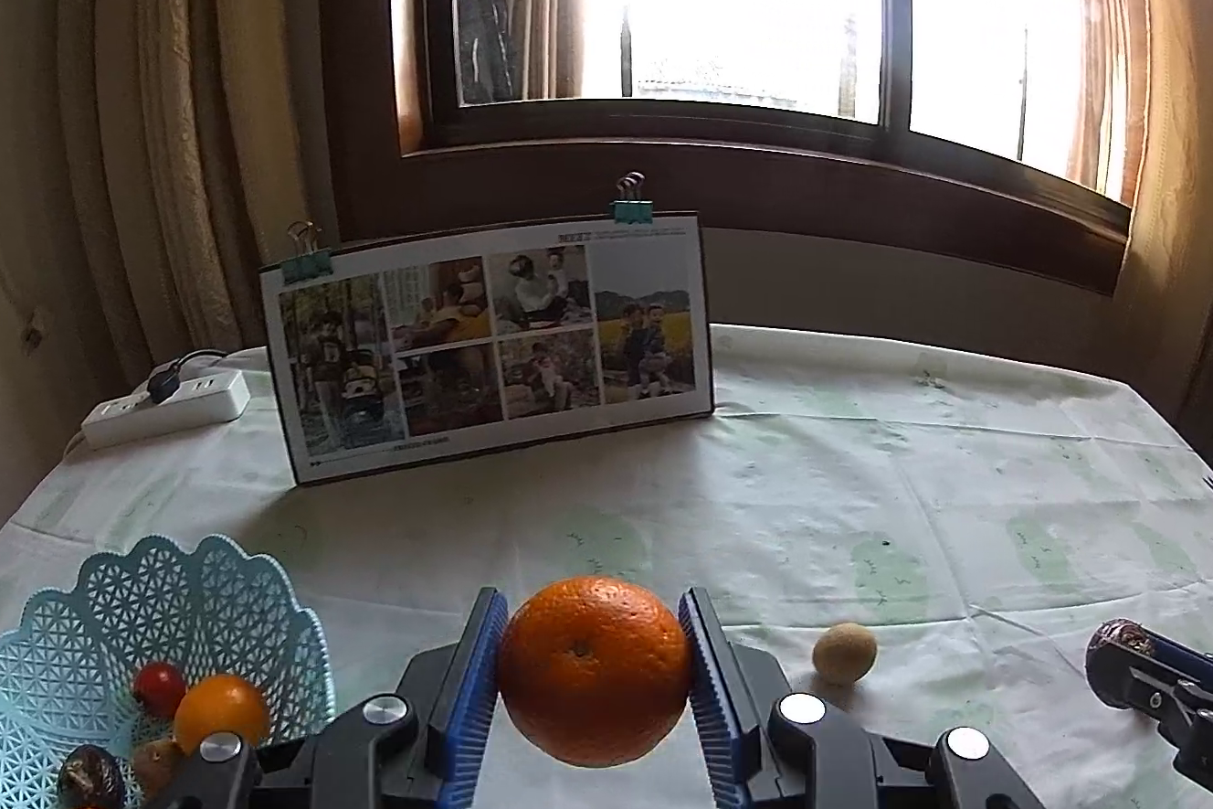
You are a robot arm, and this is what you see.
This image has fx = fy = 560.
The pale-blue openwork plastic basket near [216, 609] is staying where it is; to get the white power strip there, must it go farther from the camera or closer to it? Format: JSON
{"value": "closer"}
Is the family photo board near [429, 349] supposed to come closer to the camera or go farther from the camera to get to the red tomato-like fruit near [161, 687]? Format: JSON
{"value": "closer"}
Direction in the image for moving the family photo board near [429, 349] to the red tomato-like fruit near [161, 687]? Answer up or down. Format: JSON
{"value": "down"}
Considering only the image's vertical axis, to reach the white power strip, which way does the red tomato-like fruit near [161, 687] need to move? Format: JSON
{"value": "up"}
